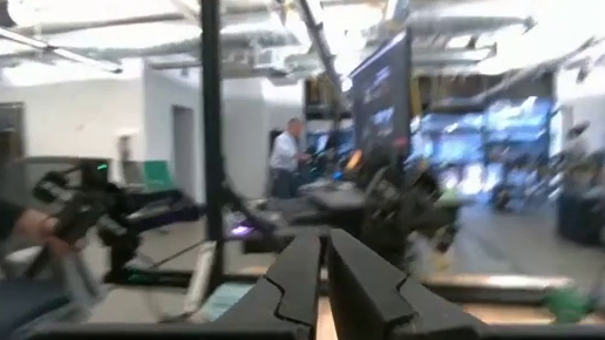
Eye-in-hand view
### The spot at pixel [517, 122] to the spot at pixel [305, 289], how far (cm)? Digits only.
629.8

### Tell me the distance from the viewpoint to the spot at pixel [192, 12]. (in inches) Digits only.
174.1

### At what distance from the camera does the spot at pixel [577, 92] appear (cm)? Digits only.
520.9

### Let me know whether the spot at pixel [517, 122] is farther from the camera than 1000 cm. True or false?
false

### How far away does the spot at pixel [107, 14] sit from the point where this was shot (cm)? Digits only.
460.6

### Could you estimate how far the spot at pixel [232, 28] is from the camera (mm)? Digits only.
4784

